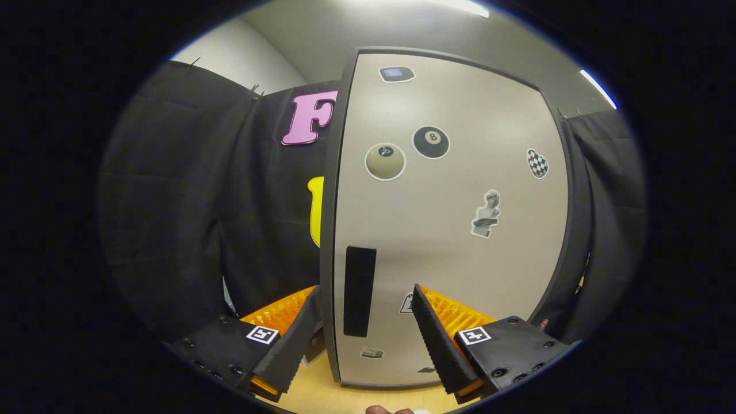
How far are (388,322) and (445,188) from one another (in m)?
0.21

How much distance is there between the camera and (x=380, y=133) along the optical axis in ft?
0.65

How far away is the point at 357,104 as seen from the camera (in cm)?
19.8

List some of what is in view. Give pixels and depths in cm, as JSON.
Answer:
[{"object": "shoe cabinet door", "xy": [448, 230], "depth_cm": 19.9}, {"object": "dark vertical handle", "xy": [359, 290], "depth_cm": 21.0}]

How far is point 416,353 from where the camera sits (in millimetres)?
224

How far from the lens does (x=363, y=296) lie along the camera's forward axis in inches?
8.29

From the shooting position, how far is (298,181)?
0.68 meters

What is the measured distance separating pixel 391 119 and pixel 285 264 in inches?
27.38

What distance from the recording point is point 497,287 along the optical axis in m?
0.20

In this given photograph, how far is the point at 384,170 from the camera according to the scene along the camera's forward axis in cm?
20.1

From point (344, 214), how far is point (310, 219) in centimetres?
49.6

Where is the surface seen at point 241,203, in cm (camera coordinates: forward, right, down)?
(68.3, -57.6, -5.4)

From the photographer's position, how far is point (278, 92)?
2.346 ft

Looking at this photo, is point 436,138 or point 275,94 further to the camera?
point 275,94

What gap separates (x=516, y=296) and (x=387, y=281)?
0.678 feet

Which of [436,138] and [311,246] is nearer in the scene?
[436,138]

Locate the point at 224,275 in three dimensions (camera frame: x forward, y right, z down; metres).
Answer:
(0.672, -0.739, 0.349)
